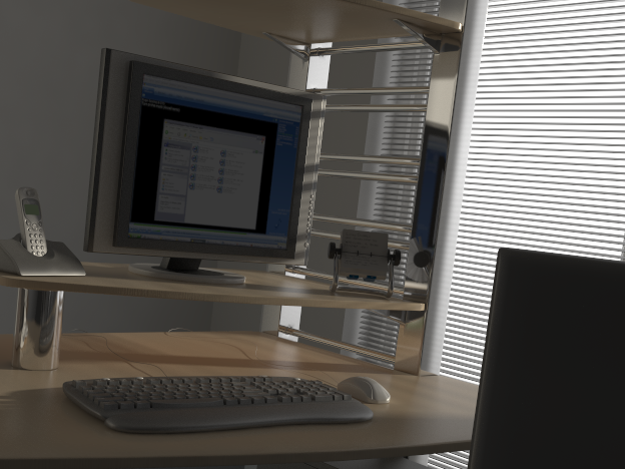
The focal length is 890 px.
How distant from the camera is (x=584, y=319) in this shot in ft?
2.78

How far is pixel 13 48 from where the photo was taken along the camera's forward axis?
3.16 meters

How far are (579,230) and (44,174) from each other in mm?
1893

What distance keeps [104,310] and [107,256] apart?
8.5 inches

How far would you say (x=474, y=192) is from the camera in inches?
122

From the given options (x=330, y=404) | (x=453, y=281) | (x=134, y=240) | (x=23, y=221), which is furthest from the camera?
(x=453, y=281)

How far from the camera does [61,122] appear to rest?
330 centimetres

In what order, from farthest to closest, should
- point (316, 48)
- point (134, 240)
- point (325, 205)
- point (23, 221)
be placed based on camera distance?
point (325, 205) → point (316, 48) → point (134, 240) → point (23, 221)

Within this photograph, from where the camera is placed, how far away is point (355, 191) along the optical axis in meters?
3.27

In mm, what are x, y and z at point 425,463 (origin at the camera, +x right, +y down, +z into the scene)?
(251, 508, 1946)

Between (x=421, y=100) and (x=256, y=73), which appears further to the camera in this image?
(x=256, y=73)

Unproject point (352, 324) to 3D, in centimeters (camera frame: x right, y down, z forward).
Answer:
(15, 33, 330)

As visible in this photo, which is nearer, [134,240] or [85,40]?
[134,240]

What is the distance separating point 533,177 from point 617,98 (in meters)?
0.36

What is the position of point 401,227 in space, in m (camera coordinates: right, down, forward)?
(0.20, -0.01, 2.00)

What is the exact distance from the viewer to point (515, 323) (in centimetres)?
86

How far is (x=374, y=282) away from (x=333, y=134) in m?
1.41

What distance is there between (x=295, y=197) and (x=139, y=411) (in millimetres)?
776

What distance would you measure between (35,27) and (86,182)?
1.91 ft

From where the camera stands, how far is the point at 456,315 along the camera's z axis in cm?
297

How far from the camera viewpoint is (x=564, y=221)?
2.72 metres

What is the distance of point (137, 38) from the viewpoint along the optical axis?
349 centimetres

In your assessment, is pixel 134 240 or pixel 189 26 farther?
pixel 189 26
